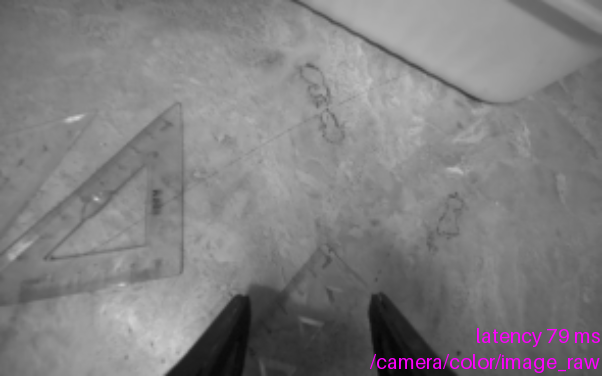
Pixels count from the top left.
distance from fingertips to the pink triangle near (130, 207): 9 cm.
